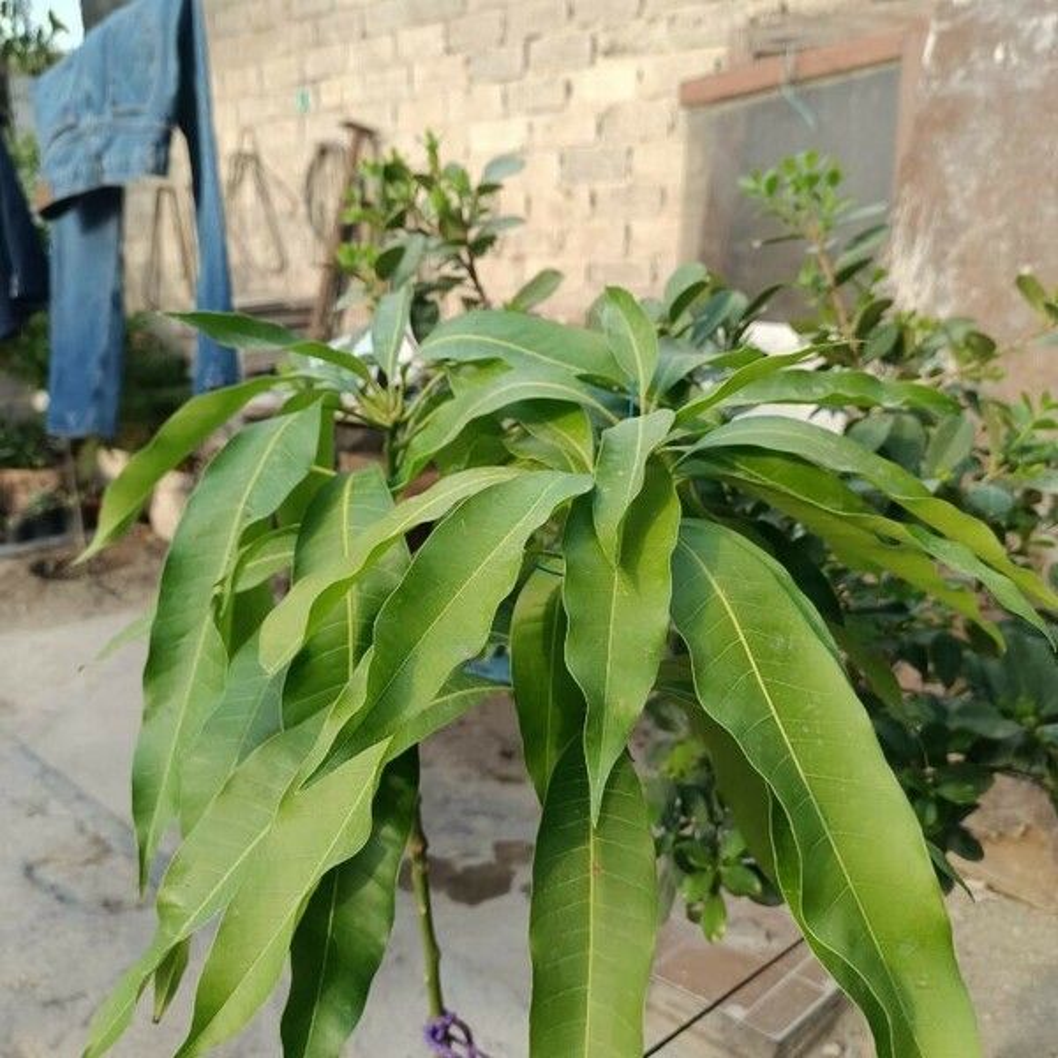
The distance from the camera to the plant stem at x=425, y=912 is 0.85 metres.
